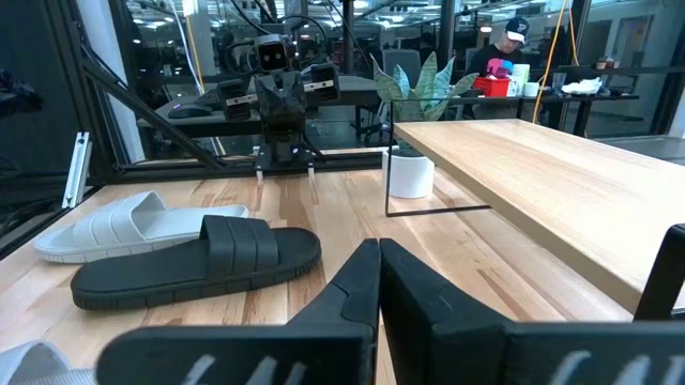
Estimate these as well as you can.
What is the distance between the surface at (617, 312) and the surface at (287, 215), measured point to point, in cm? Roughly is fine.
Close to 44 cm.
Estimate how far from the lens the surface at (243, 294) is. In cm, please. Roughly is fine.
Its depth is about 38 cm.
Work out which of the surface at (615, 24) and the surface at (617, 312) is closer to the camera.
Going with the surface at (617, 312).
checking depth order, the surface at (655, 121) or the surface at (654, 304) nearer the camera?
The surface at (654, 304).
Between the surface at (615, 24) and the surface at (91, 37), what's the distance, in cm? Roughly is fine.
About 417 cm.
Range to the surface at (287, 215), in cm? Roughly is fine.
It's 57 cm away.
Please give distance of the surface at (654, 304) from the surface at (243, 294). In cm, please. Roughly is fine.
35 cm
Along the viewing direction, how far away is the surface at (91, 37), in cm? Roughly is fine.
Estimated at 61 cm.
